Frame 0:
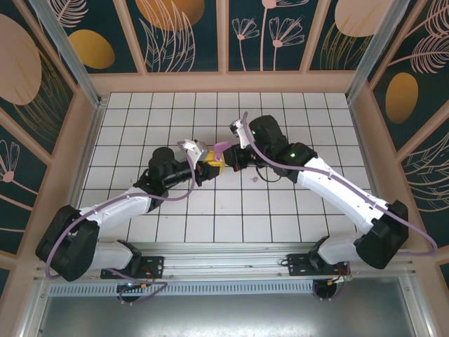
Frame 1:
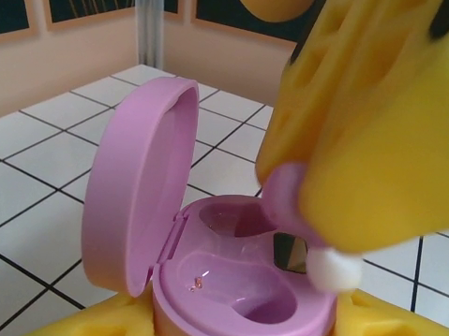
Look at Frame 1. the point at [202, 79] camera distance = 809mm
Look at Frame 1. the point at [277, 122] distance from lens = 83mm
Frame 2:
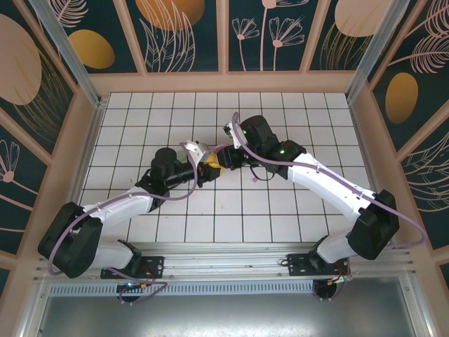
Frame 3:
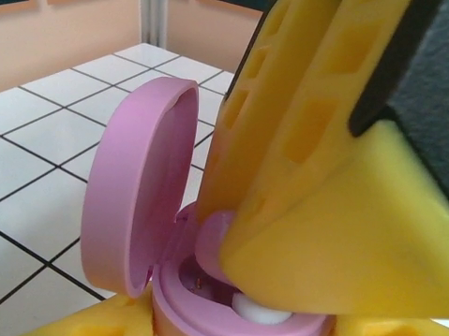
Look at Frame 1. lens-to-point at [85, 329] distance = 69mm
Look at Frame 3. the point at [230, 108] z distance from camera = 93mm
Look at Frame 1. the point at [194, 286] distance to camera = 77mm
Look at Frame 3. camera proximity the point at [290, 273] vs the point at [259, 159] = the point at [290, 273]
